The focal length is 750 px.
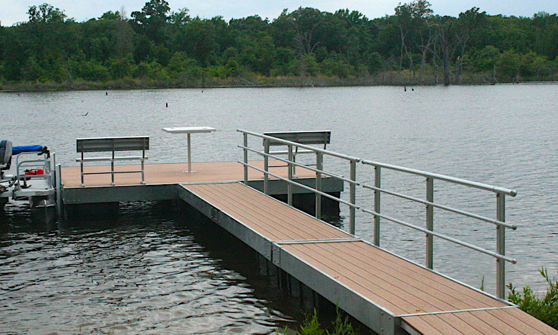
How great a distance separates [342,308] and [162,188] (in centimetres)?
648

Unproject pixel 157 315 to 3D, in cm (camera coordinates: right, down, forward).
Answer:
(-129, 156, 782)

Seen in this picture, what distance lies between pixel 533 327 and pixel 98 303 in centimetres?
474

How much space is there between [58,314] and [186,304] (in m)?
1.38

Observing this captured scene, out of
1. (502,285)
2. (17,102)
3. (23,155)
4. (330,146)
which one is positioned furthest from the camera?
(17,102)

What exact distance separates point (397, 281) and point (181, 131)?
7.63 m

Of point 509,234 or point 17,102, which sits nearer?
point 509,234

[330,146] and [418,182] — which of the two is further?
[330,146]

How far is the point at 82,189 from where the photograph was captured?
12.1 meters

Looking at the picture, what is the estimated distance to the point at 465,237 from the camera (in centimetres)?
1206

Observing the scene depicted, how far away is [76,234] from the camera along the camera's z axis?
39.1 ft

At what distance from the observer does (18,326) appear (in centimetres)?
747

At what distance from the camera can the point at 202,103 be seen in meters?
64.5

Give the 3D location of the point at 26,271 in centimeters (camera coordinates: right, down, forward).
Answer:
(-331, 136, 964)

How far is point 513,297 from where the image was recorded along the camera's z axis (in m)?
6.71

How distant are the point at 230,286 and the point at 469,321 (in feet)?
12.8

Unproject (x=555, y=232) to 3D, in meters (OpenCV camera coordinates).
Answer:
(4.44, 1.05, 12.16)

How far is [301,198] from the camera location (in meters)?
13.2

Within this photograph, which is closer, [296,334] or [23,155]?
[296,334]

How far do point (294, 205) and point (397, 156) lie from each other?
41.3 ft

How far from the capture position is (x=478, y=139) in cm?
3082

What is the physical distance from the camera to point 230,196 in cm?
1148

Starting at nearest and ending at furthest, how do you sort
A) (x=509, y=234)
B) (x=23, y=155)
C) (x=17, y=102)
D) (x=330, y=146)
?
(x=509, y=234) < (x=23, y=155) < (x=330, y=146) < (x=17, y=102)
